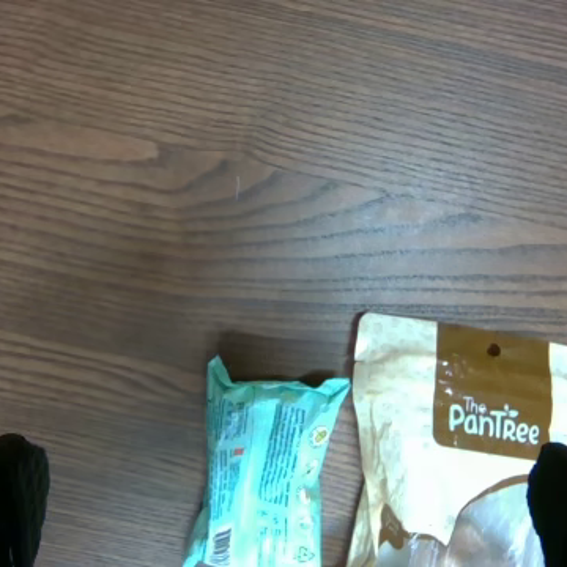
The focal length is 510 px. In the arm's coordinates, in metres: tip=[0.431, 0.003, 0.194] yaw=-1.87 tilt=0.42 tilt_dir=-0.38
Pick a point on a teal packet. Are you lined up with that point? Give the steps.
Teal packet: pixel (270, 418)
Where the gripper would land: (270, 330)
Offset right in the image ≈ -0.001 m
Offset up in the image ≈ -0.042 m
Image right, in the arm's axes = (cos(yaw), sin(yaw)) = (cos(-1.87), sin(-1.87)) = (-0.295, -0.956)
Image up, in the arm's axes = (-sin(yaw), cos(yaw)) = (0.956, -0.295)
Move = offset right · image right + offset up · image up = -0.001 · (-0.295, -0.956) + (-0.042) · (0.956, -0.295) = (-0.040, 0.013) m
New position = tip + move = (0.431, 0.003) + (-0.040, 0.013) = (0.391, 0.016) m
Distance to move = √((-0.040)² + 0.013²) = 0.042 m
Lined up (within 0.02 m)? 0.042 ≥ 0.02, so no
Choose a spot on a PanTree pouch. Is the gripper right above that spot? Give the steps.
PanTree pouch: pixel (468, 394)
Where the gripper would land: (270, 330)
Offset right in the image ≈ 0.106 m
Offset up in the image ≈ -0.031 m
Image right, in the arm's axes = (cos(yaw), sin(yaw)) = (cos(-1.87), sin(-1.87)) = (-0.295, -0.956)
Image up, in the arm's axes = (-sin(yaw), cos(yaw)) = (0.956, -0.295)
Move = offset right · image right + offset up · image up = 0.106 · (-0.295, -0.956) + (-0.031) · (0.956, -0.295) = (-0.061, -0.092) m
New position = tip + move = (0.431, 0.003) + (-0.061, -0.092) = (0.370, -0.089) m
Distance to move = √((-0.061)² + (-0.092)²) = 0.110 m
Lined up (within 0.02 m)? 0.110 ≥ 0.02, so no
